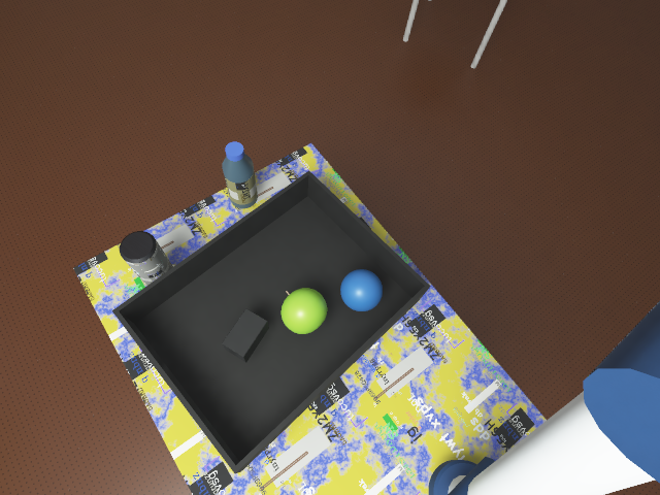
how far away is the bottle @ (x=239, y=176) from the camera in this shot
(Unit: millimeters) No need to be exact. Reply in plain English.
738 mm.
Between the ball @ (x=361, y=290) and the bottle @ (x=239, y=176), how far is it in millimeters? No need to be exact. Reply in plain English.
About 283 mm, straight-line.
How far from the camera would you say the ball @ (x=361, y=290) is in millimeters? No need to be exact. Reply in plain English.
Around 700 mm.
The surface at (x=133, y=277) and the can @ (x=144, y=256): which one is nearer to the camera? Reply in plain English.
The can @ (x=144, y=256) is nearer.
Straight-line distance, the box @ (x=245, y=335) to the can @ (x=144, y=256) in millimeters? No need to be exact. Reply in plain English.
Approximately 193 mm.
How far does the box @ (x=245, y=335) lie from the point of view of this shot in millimeters? No need to be exact. Reply in plain English.
Looks like 678 mm.
Please tell me the depth of the surface at (x=358, y=328) as seen from the camera. (Unit: millimeters) No need to be exact. Reply in plain English.
I'd say 743 mm.
what is distance of the surface at (x=588, y=380) to the camera
(Unit: millimeters) No need to be exact. Reply in plain English.
Somewhere near 195 mm.
